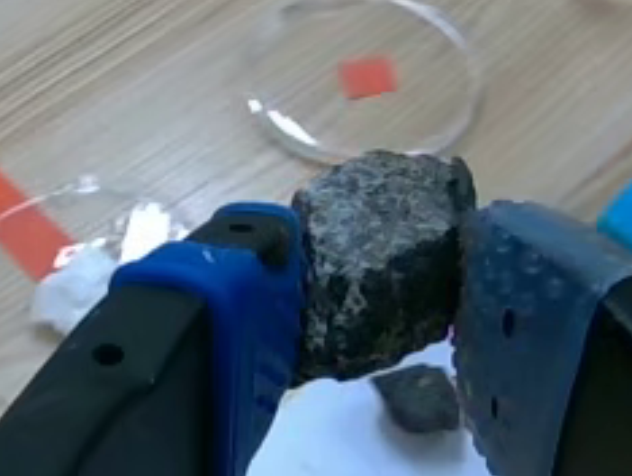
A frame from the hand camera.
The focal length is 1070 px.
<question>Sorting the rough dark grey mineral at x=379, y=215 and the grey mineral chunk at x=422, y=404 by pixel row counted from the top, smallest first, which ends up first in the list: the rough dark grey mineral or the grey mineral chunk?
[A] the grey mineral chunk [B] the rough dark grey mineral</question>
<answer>[B] the rough dark grey mineral</answer>
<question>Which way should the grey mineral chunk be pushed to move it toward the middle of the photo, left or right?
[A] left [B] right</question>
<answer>[A] left</answer>
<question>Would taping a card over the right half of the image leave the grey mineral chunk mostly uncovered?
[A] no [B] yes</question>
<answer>[A] no</answer>
